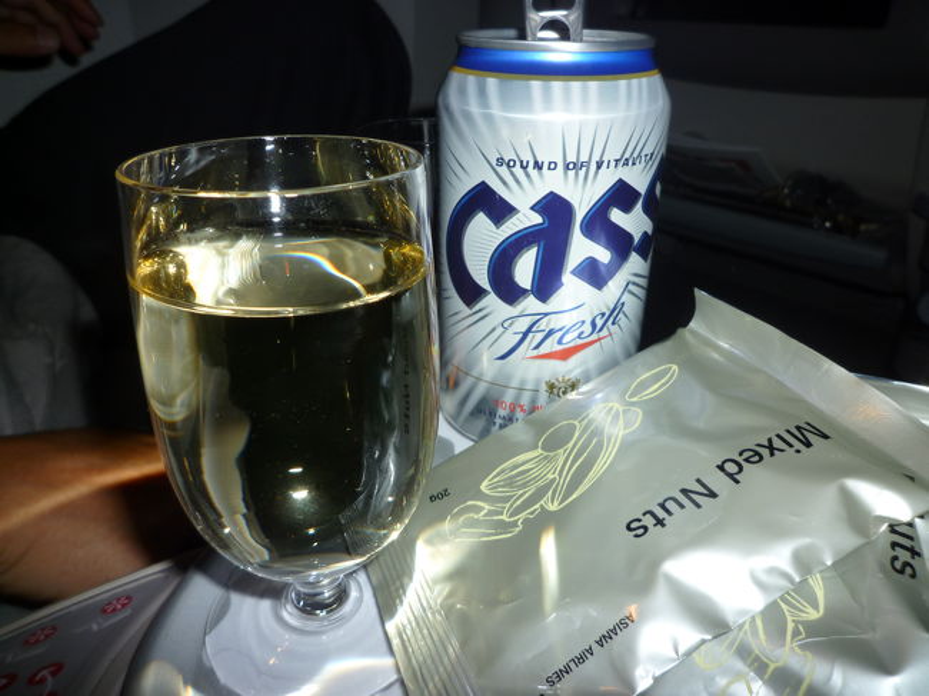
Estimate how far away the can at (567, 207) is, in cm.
21.1
